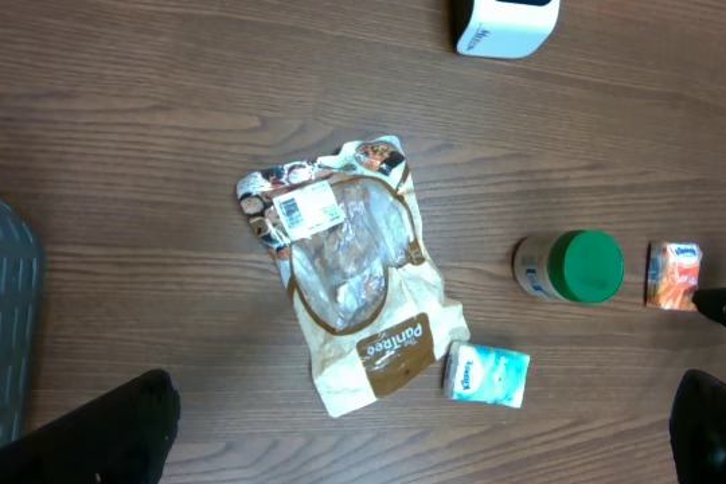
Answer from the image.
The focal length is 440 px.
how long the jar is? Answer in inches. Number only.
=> 3.9
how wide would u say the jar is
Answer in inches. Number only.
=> 2.4
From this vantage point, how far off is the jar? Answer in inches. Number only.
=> 14.7
